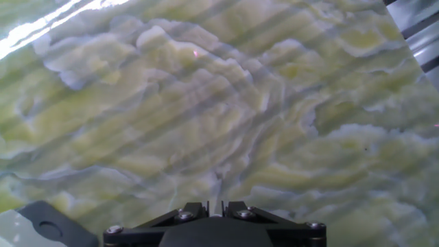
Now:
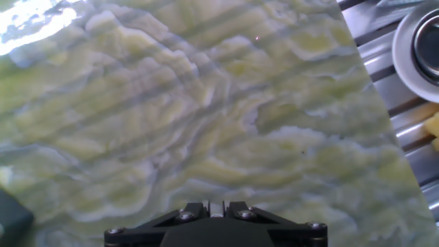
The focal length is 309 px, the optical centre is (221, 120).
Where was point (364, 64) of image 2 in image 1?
[414, 55]
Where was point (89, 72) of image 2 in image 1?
[144, 88]
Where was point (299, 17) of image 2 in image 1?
[346, 15]
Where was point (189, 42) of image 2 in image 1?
[240, 50]
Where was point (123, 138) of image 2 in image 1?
[184, 151]
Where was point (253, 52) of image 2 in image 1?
[304, 53]
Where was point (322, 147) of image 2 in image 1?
[384, 142]
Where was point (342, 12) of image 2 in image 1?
[387, 7]
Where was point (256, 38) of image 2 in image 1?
[306, 40]
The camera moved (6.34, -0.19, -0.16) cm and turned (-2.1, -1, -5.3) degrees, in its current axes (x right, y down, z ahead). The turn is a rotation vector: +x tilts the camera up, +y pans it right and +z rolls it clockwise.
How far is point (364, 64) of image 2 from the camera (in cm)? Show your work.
In image 1: (414, 55)
Lens distortion: small
With the camera's turn undone = (414, 55) rotated by (2.1, 1, 5.3) degrees = (429, 61)
Shift in x = 429 - 364 = 65 px
Pixels from centre = 429 - 221 = 208 px
Depth = (focal length * move right - pixels from centre * move ahead) / shift = (309 * 6.34 - 208 * (-0.16)) / 65 = (1959.06 - (-33.28)) / 65 = 1992.34 / 65 = 30.7 cm
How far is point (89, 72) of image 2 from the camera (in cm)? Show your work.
In image 1: (144, 88)
Lens distortion: small
With the camera's turn undone = (144, 88) rotated by (2.1, 1, 5.3) degrees = (153, 70)
Shift in x = 153 - 89 = 64 px
Pixels from centre = 153 - 221 = -68 px
Depth = (focal length * move right - pixels from centre * move ahead) / shift = (309 * 6.34 - (-68) * (-0.16)) / 64 = (1959.06 - 10.88) / 64 = 1948.18 / 64 = 30.4 cm
